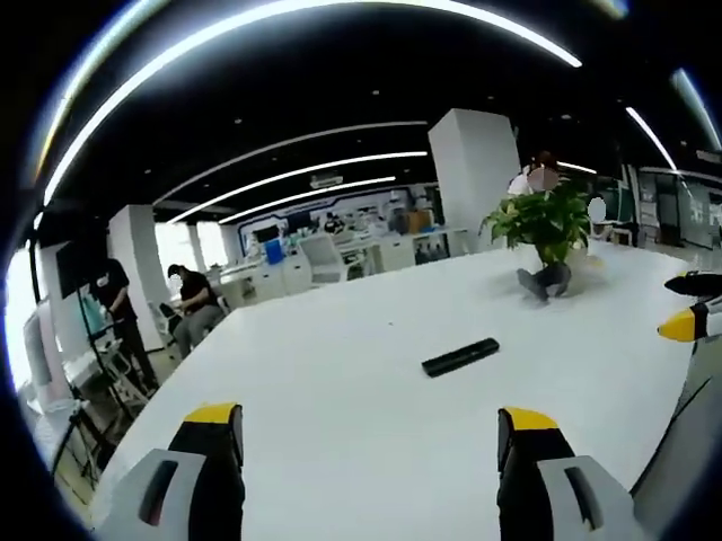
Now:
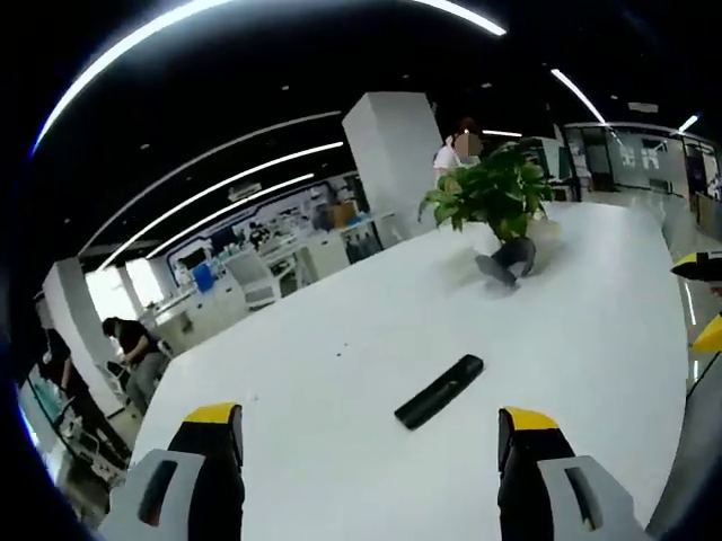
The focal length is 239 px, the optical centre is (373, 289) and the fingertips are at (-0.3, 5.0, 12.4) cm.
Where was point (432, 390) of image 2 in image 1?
[454, 355]
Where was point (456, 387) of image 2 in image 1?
[473, 356]
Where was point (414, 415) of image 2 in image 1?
[436, 367]
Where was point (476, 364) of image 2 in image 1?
[493, 346]
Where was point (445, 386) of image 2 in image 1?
[465, 355]
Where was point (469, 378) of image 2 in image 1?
[485, 353]
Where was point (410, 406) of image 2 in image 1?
[434, 361]
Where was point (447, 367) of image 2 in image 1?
[470, 343]
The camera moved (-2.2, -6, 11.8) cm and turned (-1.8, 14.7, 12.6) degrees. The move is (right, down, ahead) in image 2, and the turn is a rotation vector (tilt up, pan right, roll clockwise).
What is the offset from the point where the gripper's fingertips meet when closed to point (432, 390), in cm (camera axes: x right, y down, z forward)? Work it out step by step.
In image 1: (454, 355)
Lens distortion: too large to triangulate
Estimated depth ≈ 30.8 cm
Right of the camera ≈ 8.2 cm
Down from the camera ≈ 14.2 cm
From the fingertips = (right, down, depth) - fingertips = (8.2, 14.2, 30.8) - (-0.3, 5.0, 12.4) = (8.5, 9.2, 18.4) cm
Between the fingers? no
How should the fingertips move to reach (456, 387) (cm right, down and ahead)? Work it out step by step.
In image 1: (473, 356)
Lens distortion: too large to triangulate
Estimated depth ≈ 30.0 cm
Right of the camera ≈ 11.6 cm
Down from the camera ≈ 13.7 cm
From the fingertips = (right, down, depth) - fingertips = (11.6, 13.7, 30.0) - (-0.3, 5.0, 12.4) = (11.9, 8.7, 17.6) cm
Between the fingers? no
